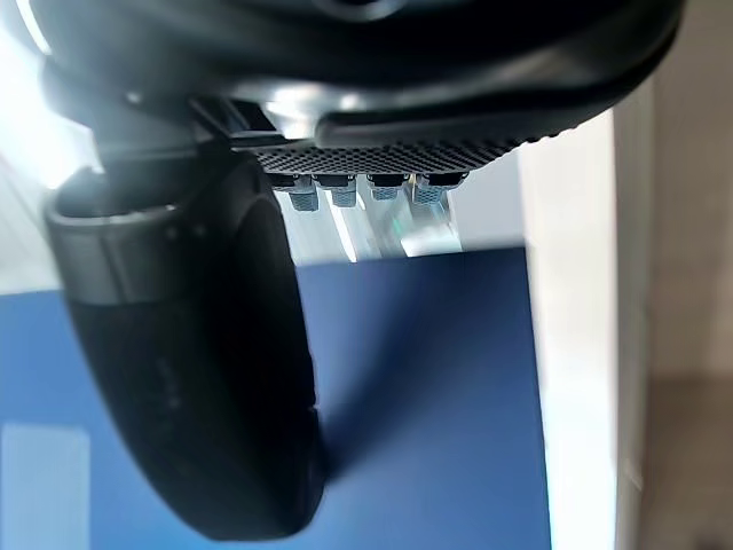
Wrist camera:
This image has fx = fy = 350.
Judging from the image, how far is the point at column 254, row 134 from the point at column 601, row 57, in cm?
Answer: They're about 5 centimeters apart.
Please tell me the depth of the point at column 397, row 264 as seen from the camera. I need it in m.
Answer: Close to 0.14 meters.
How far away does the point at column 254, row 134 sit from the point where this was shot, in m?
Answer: Roughly 0.06 meters.
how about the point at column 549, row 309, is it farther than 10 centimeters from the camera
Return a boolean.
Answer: true
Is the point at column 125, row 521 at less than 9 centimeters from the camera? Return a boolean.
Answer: false
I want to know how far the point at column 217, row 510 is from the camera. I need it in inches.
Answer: It's about 3 inches away.
